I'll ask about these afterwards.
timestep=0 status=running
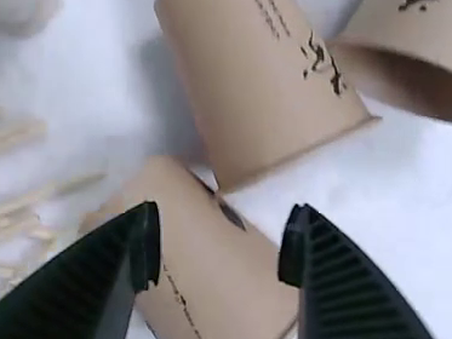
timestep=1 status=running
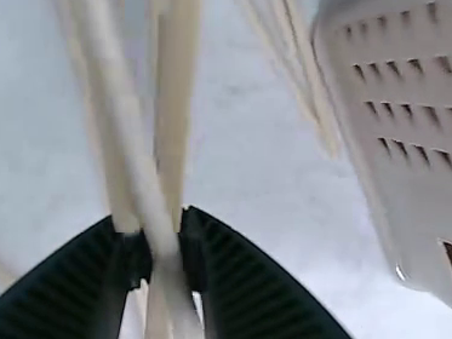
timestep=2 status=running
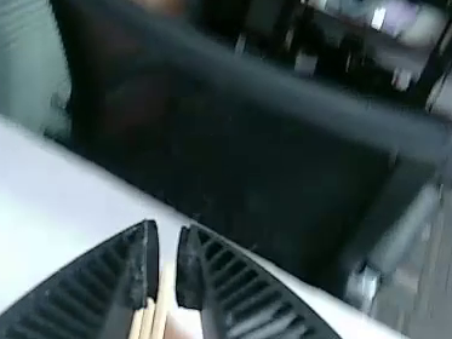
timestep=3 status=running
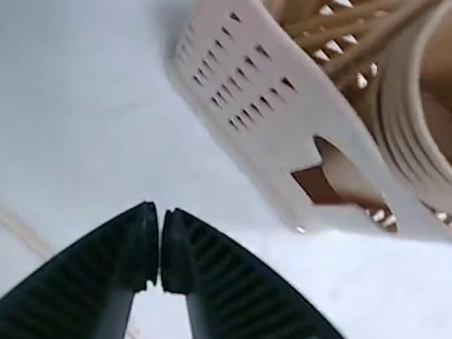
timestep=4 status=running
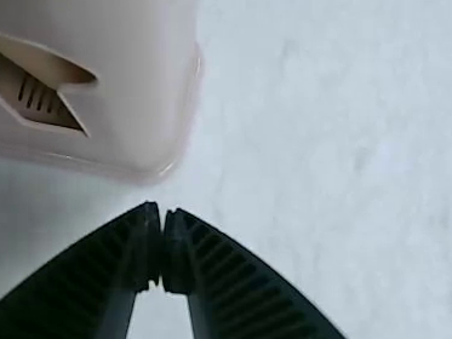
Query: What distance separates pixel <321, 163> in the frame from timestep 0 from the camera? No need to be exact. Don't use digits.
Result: Two hundred seventy-two millimetres
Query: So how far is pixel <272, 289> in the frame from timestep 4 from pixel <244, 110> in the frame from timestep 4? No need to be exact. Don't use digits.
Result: One hundred forty-two millimetres
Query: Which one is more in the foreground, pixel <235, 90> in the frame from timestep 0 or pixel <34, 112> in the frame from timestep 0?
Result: Pixel <235, 90> in the frame from timestep 0
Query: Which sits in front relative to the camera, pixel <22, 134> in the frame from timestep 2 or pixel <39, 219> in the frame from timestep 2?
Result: Pixel <39, 219> in the frame from timestep 2
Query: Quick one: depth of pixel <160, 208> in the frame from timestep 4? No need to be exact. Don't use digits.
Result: Two hundred thirty millimetres
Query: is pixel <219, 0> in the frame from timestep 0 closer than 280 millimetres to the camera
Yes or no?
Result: Yes
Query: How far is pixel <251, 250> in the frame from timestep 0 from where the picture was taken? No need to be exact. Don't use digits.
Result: Two hundred twenty-five millimetres
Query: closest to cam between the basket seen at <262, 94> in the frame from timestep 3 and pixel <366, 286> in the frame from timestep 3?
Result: The basket seen at <262, 94> in the frame from timestep 3
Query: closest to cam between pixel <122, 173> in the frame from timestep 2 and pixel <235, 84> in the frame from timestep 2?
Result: Pixel <235, 84> in the frame from timestep 2
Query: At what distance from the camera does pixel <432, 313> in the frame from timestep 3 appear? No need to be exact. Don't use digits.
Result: Three hundred thirty-one millimetres
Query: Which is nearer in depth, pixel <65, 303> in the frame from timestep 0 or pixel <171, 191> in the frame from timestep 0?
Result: Pixel <65, 303> in the frame from timestep 0
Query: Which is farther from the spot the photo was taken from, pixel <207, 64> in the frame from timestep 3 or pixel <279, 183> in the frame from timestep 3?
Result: Pixel <279, 183> in the frame from timestep 3
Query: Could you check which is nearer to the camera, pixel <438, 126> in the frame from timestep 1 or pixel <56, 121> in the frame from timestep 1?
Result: Pixel <438, 126> in the frame from timestep 1
